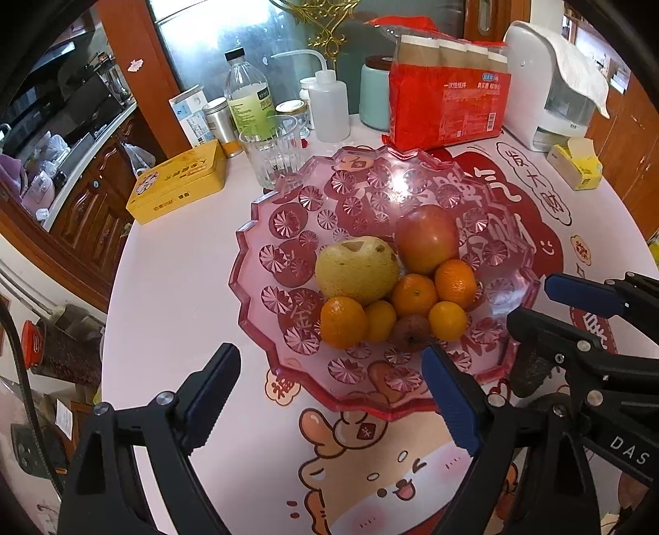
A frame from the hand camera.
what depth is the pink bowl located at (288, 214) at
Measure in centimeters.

25.5 cm.

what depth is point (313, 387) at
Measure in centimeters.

15.3 cm.

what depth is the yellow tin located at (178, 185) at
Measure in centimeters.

32.7 cm.

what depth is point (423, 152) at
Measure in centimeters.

25.2 cm.

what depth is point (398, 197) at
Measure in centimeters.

27.8 cm.

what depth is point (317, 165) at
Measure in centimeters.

26.5 cm.

